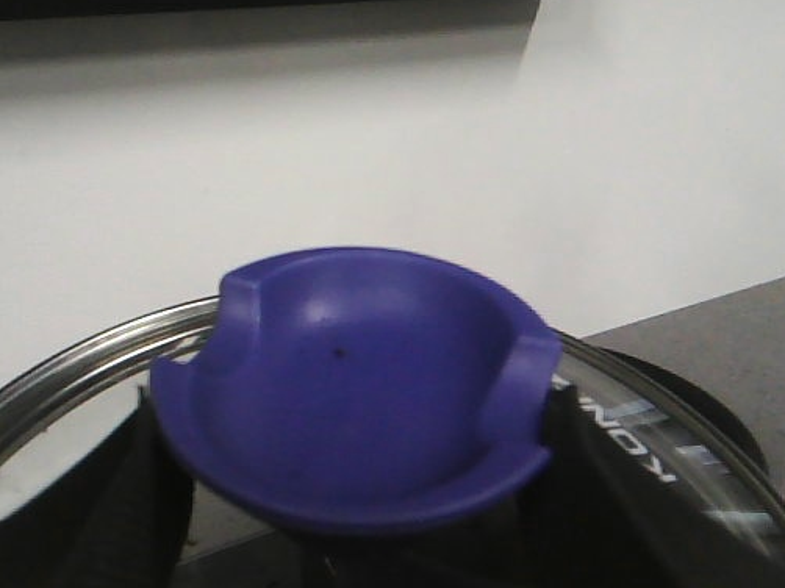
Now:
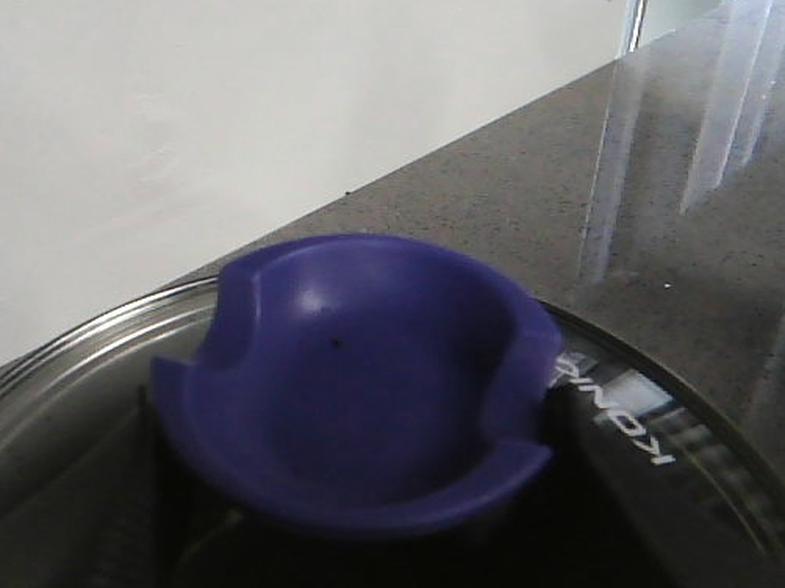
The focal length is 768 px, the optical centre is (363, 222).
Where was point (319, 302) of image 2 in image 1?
moved
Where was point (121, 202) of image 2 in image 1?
hidden
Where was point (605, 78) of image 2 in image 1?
out of view
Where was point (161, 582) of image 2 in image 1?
on the gripper
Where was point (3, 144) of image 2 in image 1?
hidden
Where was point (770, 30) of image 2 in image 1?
out of view
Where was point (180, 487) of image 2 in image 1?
on the gripper
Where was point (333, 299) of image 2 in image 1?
moved
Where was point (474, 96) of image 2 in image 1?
[674, 280]
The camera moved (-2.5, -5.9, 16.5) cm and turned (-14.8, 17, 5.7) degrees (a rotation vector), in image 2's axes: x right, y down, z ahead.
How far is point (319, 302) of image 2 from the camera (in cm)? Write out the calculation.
Same point in image 1: it moved, so can't triangulate
Depth: about 13.6 cm
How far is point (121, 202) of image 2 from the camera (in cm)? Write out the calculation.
Same point in image 1: hidden, so can't triangulate
Depth: about 40.0 cm
